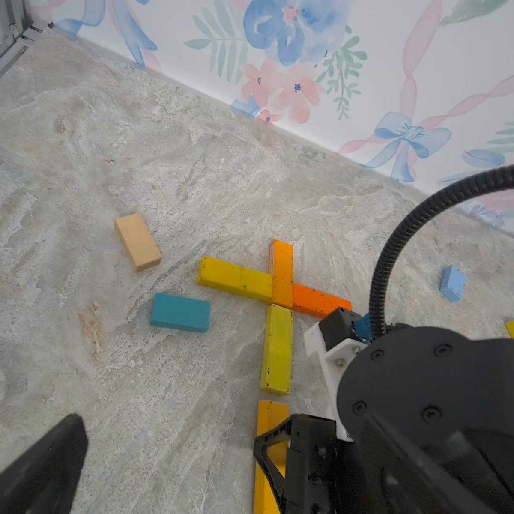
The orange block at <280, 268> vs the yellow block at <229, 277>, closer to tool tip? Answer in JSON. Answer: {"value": "yellow block"}
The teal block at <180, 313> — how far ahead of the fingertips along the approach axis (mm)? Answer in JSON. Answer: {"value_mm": 176}
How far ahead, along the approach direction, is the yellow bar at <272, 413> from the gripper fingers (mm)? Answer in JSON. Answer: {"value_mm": 124}
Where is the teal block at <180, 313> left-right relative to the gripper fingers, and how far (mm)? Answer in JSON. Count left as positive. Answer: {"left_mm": 45}
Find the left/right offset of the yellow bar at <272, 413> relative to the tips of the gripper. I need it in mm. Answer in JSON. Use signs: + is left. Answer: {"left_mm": -45}
